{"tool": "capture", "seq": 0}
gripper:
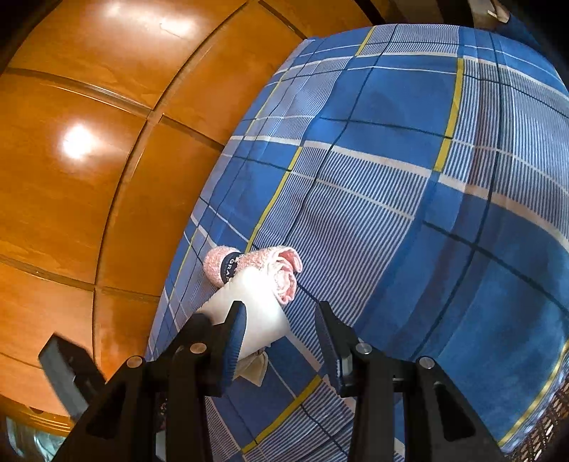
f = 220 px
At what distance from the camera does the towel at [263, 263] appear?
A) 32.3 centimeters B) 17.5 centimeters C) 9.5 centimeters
B
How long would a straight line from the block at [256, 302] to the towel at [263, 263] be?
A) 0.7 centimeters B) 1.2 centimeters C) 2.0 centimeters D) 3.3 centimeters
D
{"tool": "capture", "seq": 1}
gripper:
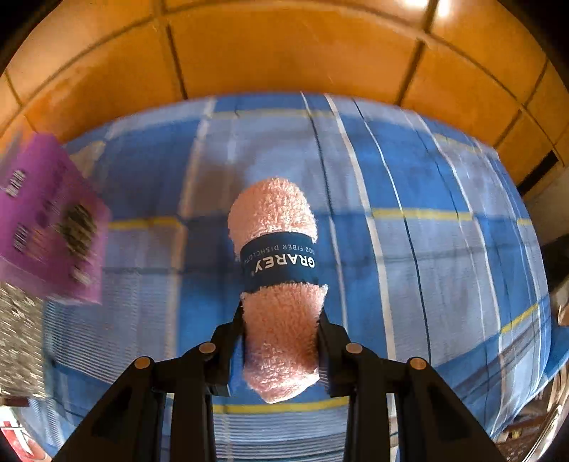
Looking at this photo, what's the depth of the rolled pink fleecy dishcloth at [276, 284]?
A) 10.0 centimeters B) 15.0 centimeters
A
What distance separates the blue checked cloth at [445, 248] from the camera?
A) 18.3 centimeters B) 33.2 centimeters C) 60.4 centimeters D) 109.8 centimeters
A
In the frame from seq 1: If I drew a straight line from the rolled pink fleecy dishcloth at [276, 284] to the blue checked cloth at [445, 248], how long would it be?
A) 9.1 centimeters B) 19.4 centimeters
B
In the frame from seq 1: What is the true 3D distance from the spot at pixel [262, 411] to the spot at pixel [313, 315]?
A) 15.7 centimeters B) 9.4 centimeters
B
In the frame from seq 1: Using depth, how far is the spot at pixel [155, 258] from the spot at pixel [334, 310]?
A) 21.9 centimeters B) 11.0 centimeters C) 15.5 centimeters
C
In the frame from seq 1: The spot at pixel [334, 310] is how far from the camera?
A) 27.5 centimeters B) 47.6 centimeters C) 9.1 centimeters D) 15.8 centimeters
D
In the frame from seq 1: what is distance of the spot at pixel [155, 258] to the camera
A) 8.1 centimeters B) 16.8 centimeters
B
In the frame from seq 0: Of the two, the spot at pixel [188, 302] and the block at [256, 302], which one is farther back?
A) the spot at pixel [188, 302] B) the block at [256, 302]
A
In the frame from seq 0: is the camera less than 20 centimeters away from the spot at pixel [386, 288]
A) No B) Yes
B
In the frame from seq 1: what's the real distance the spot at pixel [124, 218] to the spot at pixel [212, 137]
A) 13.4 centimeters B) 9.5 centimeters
A
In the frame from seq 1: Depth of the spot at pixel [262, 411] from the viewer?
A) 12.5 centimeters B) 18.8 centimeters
A
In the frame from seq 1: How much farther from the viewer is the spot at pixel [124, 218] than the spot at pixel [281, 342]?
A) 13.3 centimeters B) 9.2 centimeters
B
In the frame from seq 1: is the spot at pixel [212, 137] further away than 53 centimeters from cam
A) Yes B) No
B
